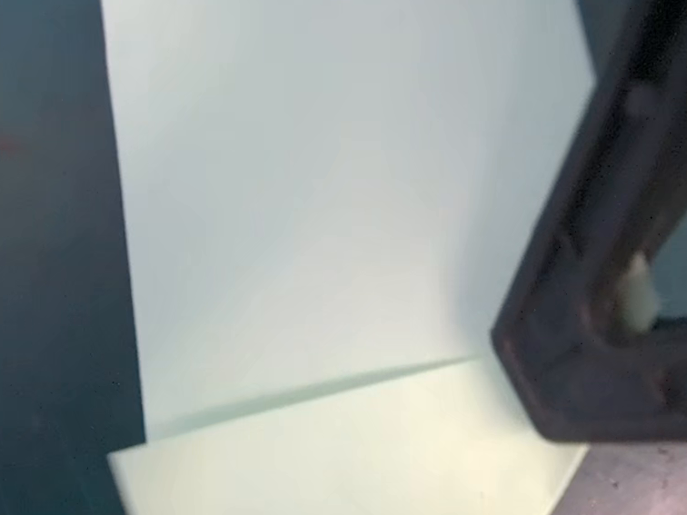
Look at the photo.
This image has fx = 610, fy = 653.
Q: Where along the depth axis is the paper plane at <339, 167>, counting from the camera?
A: ~13.0cm.
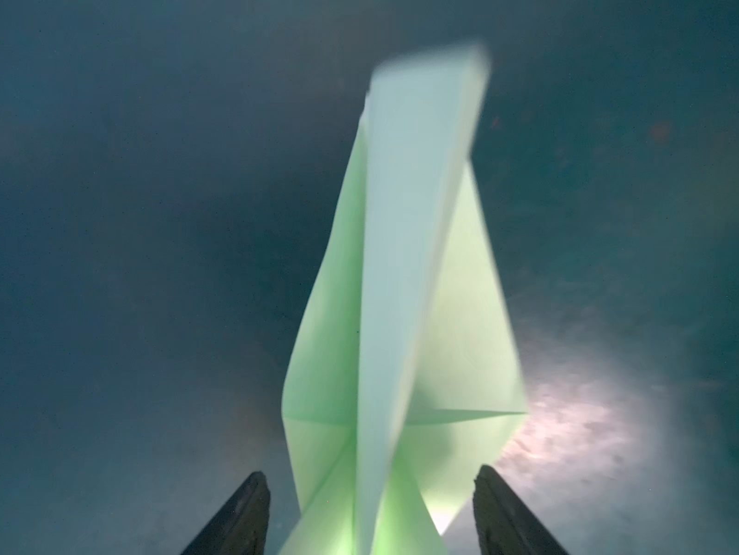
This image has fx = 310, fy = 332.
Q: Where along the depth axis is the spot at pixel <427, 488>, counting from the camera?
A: ~11.8cm.
